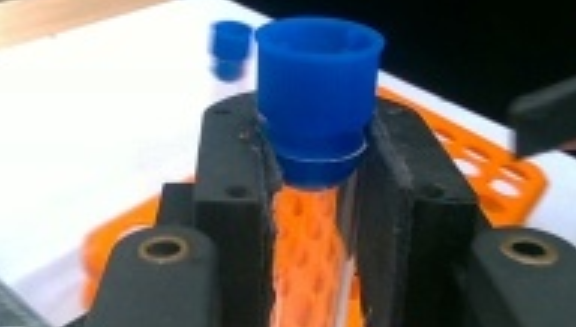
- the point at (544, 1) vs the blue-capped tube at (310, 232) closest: the blue-capped tube at (310, 232)
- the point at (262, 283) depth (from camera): 82 mm
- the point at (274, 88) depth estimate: 92 mm
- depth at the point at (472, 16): 1119 mm
